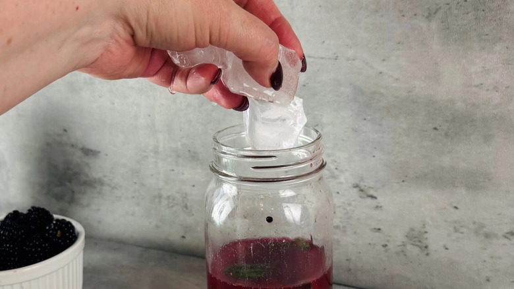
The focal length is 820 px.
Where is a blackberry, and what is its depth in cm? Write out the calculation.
Pixel: (60, 235)
Edge pixels: (56, 253), (64, 220)
Span in pixels = √((64 − 56)² + (253 − 220)²) = 34 px
Actual span ≈ 2.5 cm
Depth = focal length × actual span ÷ span in pixels = 820 × 2.5 ÷ 34 = 60.3 cm
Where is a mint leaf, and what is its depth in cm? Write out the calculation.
Pixel: (248, 271)
Edge pixels: (225, 272), (269, 270)
Span in pixels = √((269 − 225)² + (272 − 270)²) = 44 px
Actual span ≈ 2.7 cm
Depth = focal length × actual span ÷ span in pixels = 820 × 2.7 ÷ 44 = 50.3 cm
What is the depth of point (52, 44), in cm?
41.0
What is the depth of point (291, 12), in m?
0.57
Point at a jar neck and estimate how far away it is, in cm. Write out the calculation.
Pixel: (265, 160)
Edge pixels: (213, 155), (323, 160)
Span in pixels = √((323 − 213)² + (160 − 155)²) = 110 px
Actual span ≈ 6.8 cm
Depth = focal length × actual span ÷ span in pixels = 820 × 6.8 ÷ 110 = 50.7 cm
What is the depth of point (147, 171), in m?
0.66
